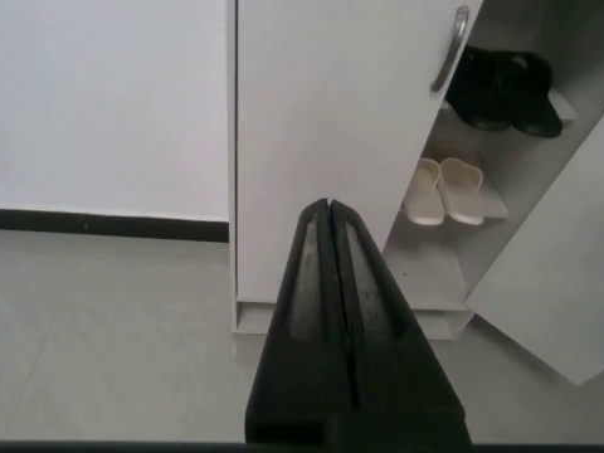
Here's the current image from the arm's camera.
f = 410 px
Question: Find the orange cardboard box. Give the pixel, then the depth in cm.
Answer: No orange cardboard box visible

Question: What's the z-distance of the spot at pixel [58, 330] from the camera?
Answer: About 81.5cm

Question: At which pixel can you see a closed door, and how far away, in cm?
Answer: [334, 126], 48.1cm

